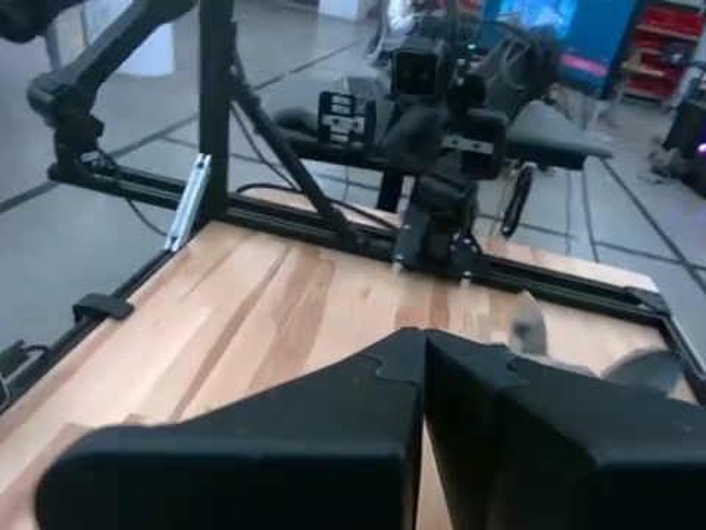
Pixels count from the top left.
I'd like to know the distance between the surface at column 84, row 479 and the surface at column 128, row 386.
Approximately 0.49 m.
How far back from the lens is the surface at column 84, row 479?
The surface at column 84, row 479 sits about 0.04 m away.
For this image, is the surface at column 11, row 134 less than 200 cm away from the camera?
no
